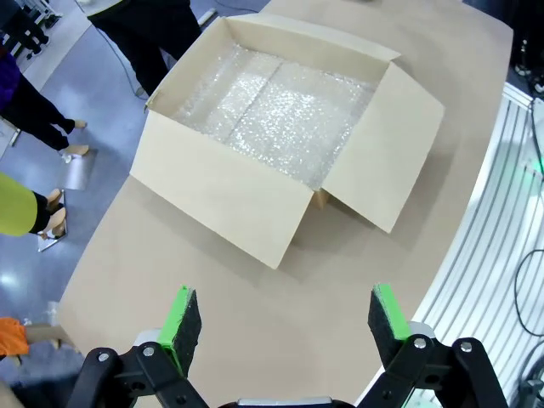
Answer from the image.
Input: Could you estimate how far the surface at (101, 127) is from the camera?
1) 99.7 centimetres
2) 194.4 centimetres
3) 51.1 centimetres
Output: 2
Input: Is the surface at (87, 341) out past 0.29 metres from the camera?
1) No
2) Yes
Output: 2
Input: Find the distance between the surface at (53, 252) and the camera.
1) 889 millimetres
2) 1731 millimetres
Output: 2
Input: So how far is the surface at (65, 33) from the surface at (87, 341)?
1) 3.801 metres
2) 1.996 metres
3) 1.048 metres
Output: 1
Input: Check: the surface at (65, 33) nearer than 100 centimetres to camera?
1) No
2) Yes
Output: 1
